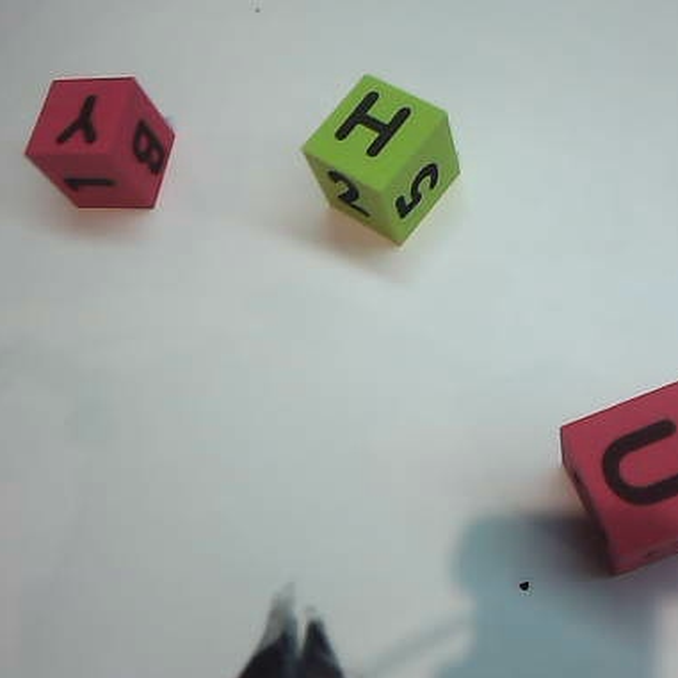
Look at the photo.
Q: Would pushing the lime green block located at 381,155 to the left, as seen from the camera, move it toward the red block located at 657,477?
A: no
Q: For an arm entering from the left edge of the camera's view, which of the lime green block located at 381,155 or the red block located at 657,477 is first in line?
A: the lime green block
